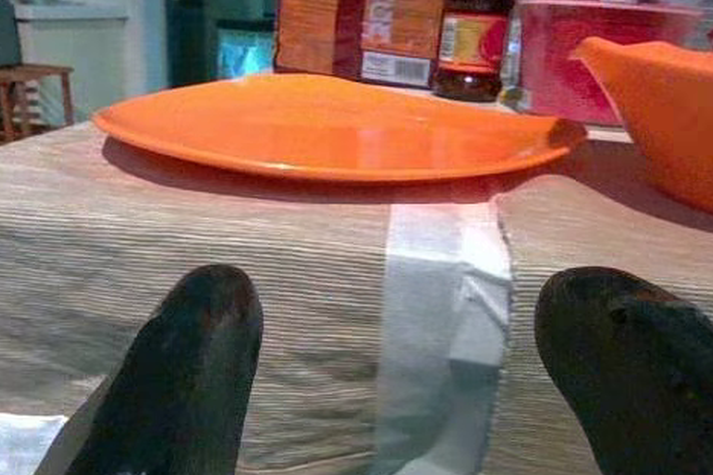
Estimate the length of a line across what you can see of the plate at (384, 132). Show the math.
Physical size ≈ 21.4 cm
Edges: (100, 111), (572, 147)
Size in the image = sqrt((572 - 100)^2 + (147 - 111)^2) = 473 px
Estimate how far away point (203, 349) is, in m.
0.073
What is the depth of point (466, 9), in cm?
52.9
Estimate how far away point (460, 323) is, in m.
0.197
